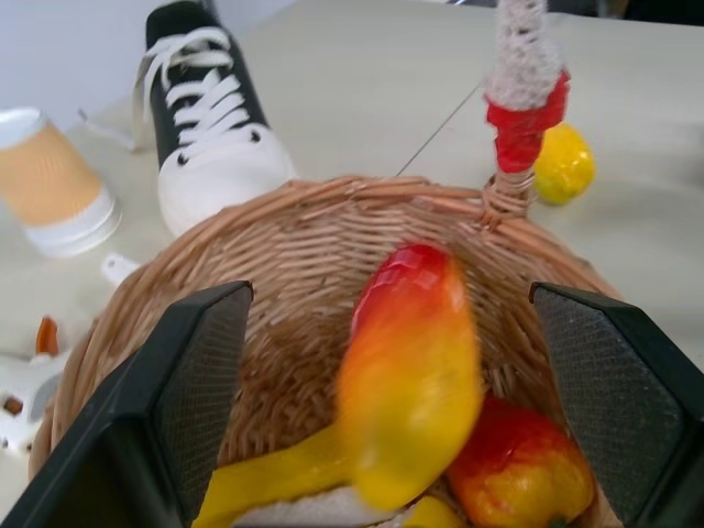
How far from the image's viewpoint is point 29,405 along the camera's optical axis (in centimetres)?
23.6

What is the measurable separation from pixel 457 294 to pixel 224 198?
18.4 cm

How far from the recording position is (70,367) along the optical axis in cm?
15.1

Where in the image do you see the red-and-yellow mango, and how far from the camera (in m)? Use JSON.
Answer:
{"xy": [414, 373], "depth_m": 0.152}

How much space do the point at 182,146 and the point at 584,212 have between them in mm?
295

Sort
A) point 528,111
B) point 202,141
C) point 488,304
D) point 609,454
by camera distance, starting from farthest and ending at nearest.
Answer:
point 202,141
point 488,304
point 528,111
point 609,454

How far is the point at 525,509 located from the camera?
149 mm

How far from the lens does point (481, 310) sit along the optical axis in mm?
208

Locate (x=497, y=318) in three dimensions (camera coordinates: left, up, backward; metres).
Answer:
(-0.068, -0.025, -0.204)

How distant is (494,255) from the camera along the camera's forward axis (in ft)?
0.615

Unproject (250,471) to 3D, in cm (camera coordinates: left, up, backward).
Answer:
(4.3, -8.6, -18.1)

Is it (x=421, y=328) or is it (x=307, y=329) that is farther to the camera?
(x=307, y=329)

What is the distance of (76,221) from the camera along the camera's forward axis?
0.343 metres

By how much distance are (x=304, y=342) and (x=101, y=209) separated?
226 mm

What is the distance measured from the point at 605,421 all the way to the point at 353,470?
10.4 cm

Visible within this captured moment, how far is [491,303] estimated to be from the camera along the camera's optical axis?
0.203m

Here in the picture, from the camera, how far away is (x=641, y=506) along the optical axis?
0.218ft

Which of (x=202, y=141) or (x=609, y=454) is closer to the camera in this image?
(x=609, y=454)
